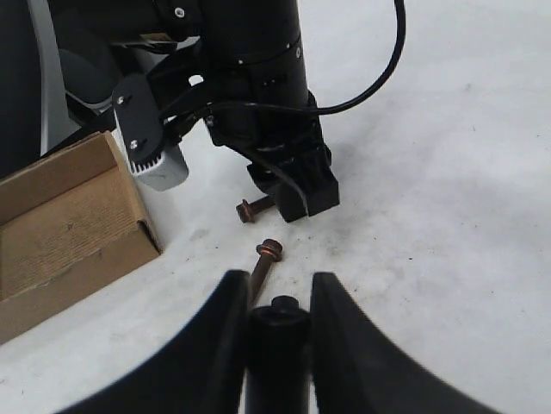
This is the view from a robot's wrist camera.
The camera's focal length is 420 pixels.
Give the depth of the point at (70, 161) relative to the camera. Use m. Leave out the unit.
=> 0.425
Is the point at (97, 161) nearer the camera than the point at (202, 340), or is it the reverse?
=> point at (202, 340)
What distance separates the point at (314, 23) from the camera? Use m. Leave out the unit.
=> 0.573
What's nearer the camera in this picture, the point at (343, 121) or the point at (288, 26)?
=> point at (288, 26)
